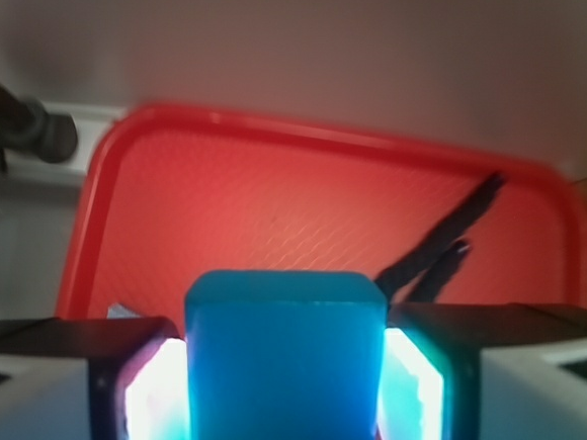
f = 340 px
Q1. Work out how far the spot at pixel (x=43, y=166) is from the camera's viewpoint.
A1. roughly 24.9 cm

Q2. Work out how far the spot at pixel (x=319, y=74) is from the camera's viewpoint.
A2. roughly 21.5 cm

Q3. Work out how far the spot at pixel (x=399, y=13) is from the camera's viewpoint.
A3. roughly 17.0 cm

Q4. Work out how far the spot at pixel (x=153, y=1) is from the camera's viewpoint.
A4. roughly 16.7 cm

Q5. Work out how far the spot at pixel (x=369, y=80) is from the camera's viewpoint.
A5. roughly 21.6 cm

Q6. Work out how far the spot at pixel (x=524, y=256) is from the camera's viewpoint.
A6. roughly 27.7 cm

